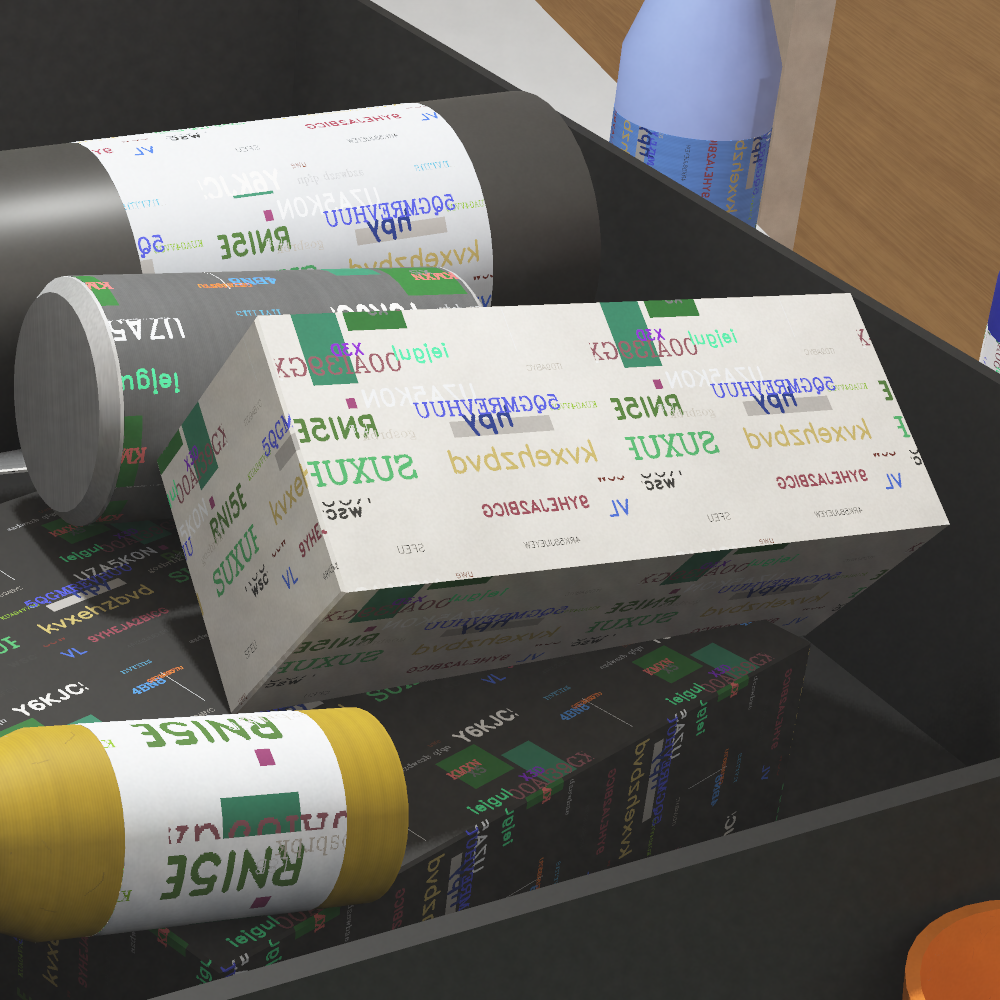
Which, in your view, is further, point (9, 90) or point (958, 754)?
point (9, 90)

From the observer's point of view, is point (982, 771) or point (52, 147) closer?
point (982, 771)

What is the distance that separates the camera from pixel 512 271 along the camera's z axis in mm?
724

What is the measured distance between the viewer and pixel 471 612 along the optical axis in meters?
0.550

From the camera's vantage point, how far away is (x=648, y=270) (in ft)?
2.610

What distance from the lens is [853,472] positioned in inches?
23.68

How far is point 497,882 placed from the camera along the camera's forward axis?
1.802 feet

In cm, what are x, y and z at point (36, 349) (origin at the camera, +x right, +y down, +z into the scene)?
(-12.3, -4.0, 61.6)

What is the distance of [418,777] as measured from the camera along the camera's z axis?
1.799 ft

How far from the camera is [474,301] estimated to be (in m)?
0.649

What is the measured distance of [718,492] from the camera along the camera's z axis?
0.576 m

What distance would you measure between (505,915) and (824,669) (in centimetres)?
33.8

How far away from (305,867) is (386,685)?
0.372 ft

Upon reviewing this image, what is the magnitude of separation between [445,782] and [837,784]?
6.77 inches

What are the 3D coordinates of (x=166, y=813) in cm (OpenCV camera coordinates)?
(-6.5, 6.1, 45.1)

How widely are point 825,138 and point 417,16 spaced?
3062 millimetres

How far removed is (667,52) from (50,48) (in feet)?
0.869

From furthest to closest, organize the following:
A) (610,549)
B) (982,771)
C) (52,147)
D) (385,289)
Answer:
1. (52,147)
2. (385,289)
3. (610,549)
4. (982,771)

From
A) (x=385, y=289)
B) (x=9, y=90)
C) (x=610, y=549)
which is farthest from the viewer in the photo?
(x=9, y=90)

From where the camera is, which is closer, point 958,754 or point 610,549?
point 610,549

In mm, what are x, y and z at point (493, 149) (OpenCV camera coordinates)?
(-2, -110, 725)

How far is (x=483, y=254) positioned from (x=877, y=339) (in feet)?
0.406

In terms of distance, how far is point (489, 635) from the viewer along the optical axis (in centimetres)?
57.0
